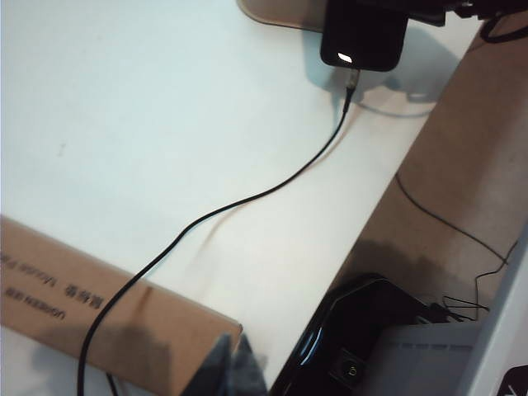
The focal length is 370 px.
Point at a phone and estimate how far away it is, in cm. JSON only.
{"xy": [364, 36], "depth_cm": 40.9}
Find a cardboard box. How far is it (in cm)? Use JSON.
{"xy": [154, 338], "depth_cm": 28.1}
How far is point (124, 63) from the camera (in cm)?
40.2
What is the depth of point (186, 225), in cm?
36.9
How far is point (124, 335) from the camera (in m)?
0.278
